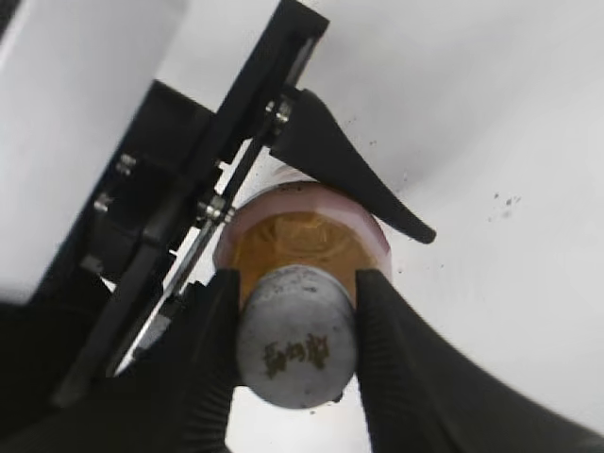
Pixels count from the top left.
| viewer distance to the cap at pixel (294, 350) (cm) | 10.1 |
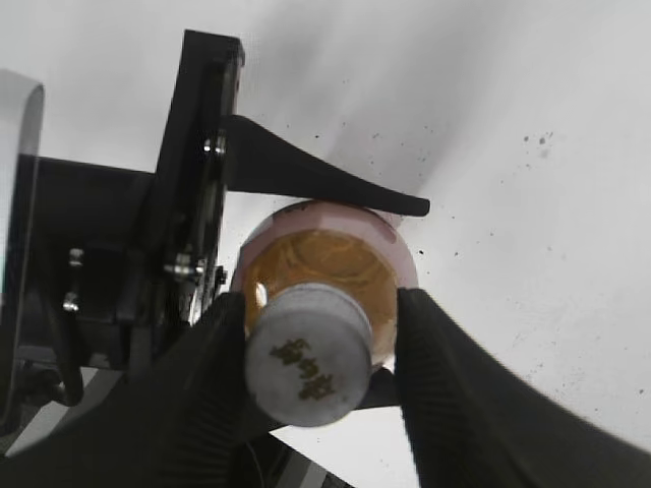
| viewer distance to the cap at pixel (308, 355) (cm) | 10.4 |
